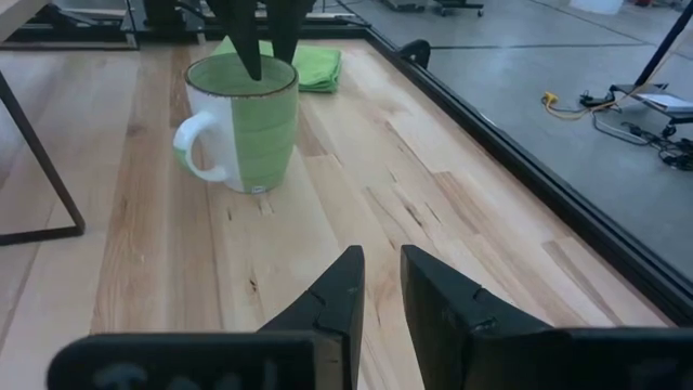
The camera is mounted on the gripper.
If the dark shelf leg at [56, 233] and the green mug at [242, 122] got mixed up and traded places, where would the dark shelf leg at [56, 233] sit relative to the green mug at [242, 122] afterward, left or right?
(A) left (B) right
Answer: B
If the gripper moves right in the camera's view, relative to the green mug at [242, 122] is it heading toward it or away from it?
(A) toward it (B) away from it
Answer: B
What sign is the dark shelf leg at [56, 233]'s horizontal offset from centre if leftward counts as positive, positive or negative?
(A) negative (B) positive
Answer: B
